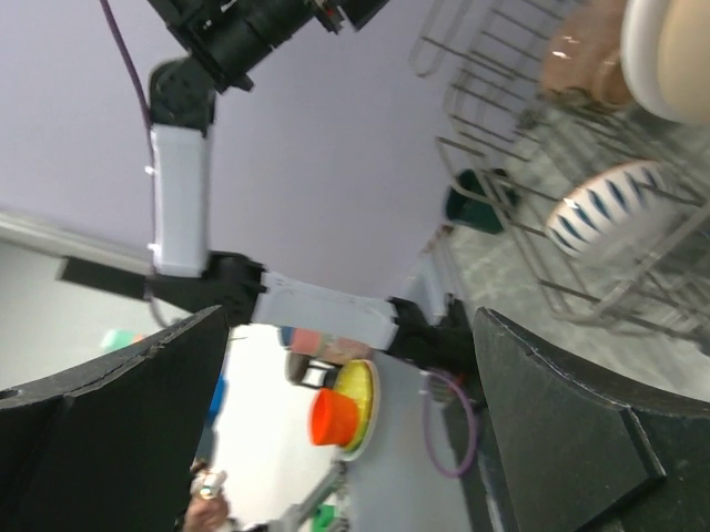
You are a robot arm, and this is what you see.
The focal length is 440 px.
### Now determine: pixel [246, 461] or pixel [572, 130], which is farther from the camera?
pixel [246, 461]

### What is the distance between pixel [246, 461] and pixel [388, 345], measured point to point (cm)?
215.9 cm

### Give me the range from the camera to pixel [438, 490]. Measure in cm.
65.4 cm

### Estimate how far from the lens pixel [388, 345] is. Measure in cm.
62.5 cm

